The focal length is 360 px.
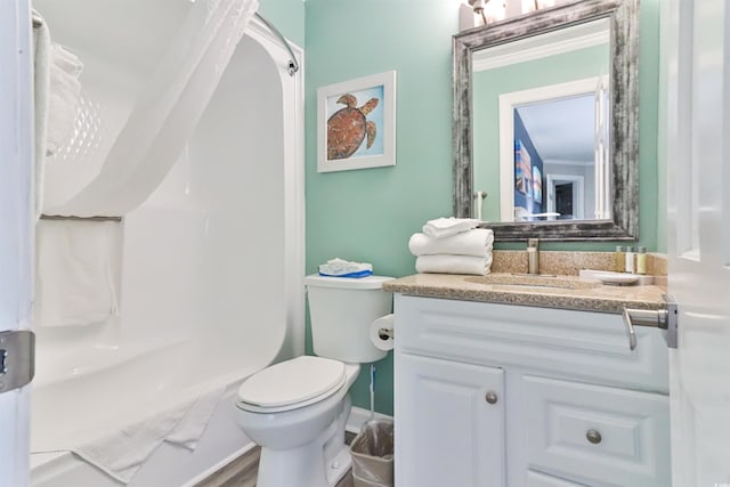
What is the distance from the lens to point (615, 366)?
94cm

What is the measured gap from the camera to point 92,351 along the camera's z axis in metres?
1.79

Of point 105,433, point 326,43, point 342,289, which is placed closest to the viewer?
point 105,433

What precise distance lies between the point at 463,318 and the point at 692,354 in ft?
2.24

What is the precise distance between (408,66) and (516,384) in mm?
1487

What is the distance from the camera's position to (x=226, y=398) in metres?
1.62

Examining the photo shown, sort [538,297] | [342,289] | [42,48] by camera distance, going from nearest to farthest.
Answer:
1. [42,48]
2. [538,297]
3. [342,289]

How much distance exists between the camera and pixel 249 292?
7.04 feet

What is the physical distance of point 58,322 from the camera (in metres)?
1.59

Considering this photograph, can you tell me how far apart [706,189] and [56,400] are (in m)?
2.23

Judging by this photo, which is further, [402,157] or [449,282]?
[402,157]

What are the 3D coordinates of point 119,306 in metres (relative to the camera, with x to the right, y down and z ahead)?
(-1.26, 0.32, 1.86)

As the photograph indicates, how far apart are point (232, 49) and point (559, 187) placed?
1.34m

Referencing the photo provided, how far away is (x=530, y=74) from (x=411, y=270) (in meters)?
1.00

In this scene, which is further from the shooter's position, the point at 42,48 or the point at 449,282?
the point at 449,282

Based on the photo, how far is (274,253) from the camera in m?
2.06

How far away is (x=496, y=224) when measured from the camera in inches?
61.9

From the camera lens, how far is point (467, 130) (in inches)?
64.0

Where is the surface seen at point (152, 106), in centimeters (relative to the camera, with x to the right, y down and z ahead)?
(-68, -44, 117)

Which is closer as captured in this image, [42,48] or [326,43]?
[42,48]

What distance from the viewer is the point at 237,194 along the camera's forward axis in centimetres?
220

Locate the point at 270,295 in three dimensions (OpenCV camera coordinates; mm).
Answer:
(-535, 298, 2070)

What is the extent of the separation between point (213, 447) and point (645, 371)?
161cm
